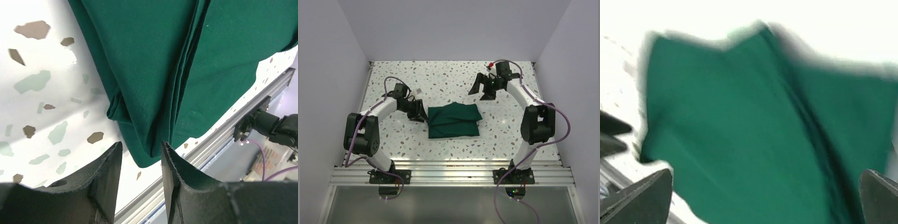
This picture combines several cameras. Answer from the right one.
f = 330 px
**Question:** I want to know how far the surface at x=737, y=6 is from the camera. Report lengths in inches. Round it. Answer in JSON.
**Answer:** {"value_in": 12}

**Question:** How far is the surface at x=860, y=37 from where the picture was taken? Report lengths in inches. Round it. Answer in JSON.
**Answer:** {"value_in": 9}

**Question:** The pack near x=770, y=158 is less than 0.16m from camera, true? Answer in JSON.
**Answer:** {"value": false}

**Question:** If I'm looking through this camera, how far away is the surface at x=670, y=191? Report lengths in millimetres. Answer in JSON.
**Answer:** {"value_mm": 150}

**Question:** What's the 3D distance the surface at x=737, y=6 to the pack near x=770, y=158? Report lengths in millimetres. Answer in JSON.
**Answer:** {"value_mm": 137}

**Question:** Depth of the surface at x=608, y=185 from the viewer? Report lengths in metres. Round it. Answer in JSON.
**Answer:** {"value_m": 0.70}

